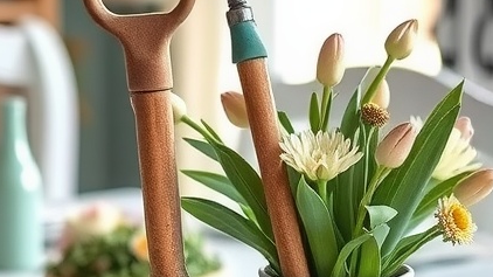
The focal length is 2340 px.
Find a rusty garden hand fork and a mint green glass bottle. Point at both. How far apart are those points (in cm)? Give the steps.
Rusty garden hand fork: pixel (159, 179), depth: about 162.9 cm
Mint green glass bottle: pixel (13, 195), depth: about 218.3 cm
Gap across the image: about 14.7 cm
Depth gap = 218.3 - 162.9 = 55.4 cm
Distance = sqrt(gap across the image^2 + depth gap^2) = sqrt(14.7^2 + 55.4^2) = 57.3 cm
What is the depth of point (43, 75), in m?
2.746
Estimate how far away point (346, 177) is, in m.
1.601
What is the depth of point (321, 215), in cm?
157.7
